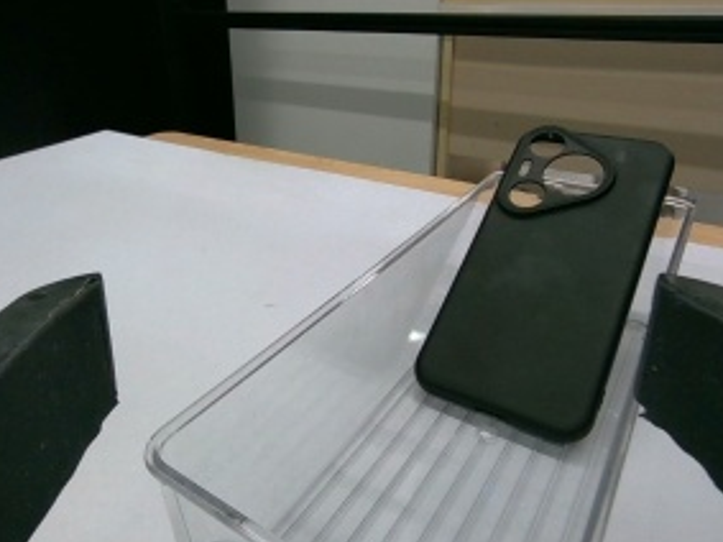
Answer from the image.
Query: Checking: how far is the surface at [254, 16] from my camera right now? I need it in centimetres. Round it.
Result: I'd estimate 137 cm.
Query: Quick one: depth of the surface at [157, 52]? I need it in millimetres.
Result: Approximately 1543 mm.
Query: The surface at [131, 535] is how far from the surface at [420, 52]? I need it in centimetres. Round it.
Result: Around 150 cm, point to point.
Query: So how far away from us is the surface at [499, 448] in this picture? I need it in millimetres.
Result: 230 mm or so.
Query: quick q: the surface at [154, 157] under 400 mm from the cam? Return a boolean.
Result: False
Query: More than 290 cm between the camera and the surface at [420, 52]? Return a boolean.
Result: False
